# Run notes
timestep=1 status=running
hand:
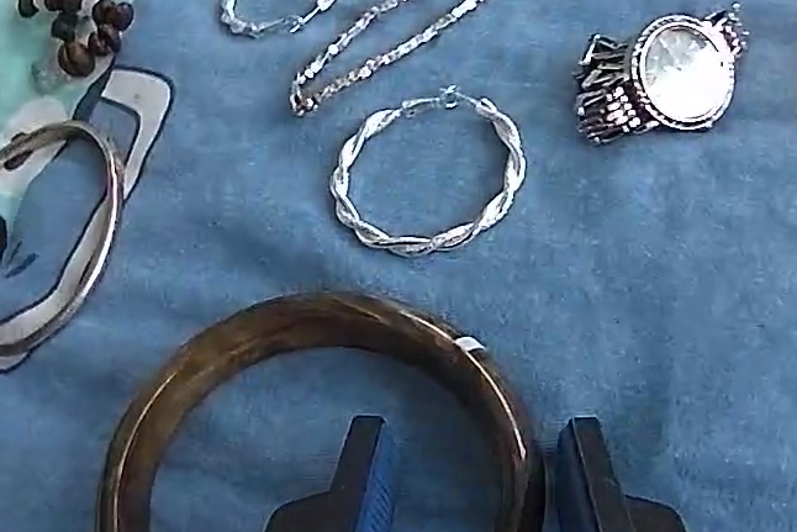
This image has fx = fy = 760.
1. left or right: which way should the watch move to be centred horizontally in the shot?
left
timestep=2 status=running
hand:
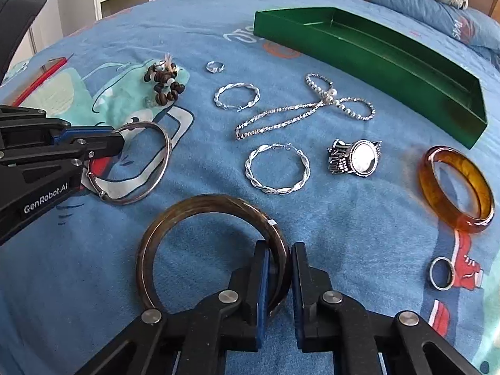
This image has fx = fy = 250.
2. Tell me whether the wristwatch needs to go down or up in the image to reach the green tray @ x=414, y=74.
up
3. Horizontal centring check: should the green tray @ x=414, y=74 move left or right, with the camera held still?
left
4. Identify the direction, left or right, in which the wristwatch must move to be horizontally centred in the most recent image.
left
